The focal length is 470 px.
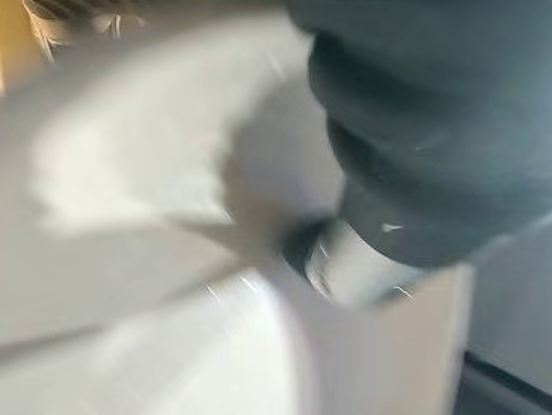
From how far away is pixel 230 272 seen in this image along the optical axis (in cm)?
14.7

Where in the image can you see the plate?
(94, 387)

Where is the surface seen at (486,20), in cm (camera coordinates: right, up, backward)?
(3.6, 3.2, -9.1)

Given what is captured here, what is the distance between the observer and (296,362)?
17.9 centimetres

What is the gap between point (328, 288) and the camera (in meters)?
0.127

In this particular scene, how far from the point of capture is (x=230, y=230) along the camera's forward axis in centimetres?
13.7

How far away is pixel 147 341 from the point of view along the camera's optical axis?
0.141 meters

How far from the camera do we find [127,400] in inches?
5.54

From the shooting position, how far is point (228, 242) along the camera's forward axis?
13.9cm

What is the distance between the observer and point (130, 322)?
0.442 feet

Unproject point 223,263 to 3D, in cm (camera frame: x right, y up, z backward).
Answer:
(-1.6, -1.7, -14.4)
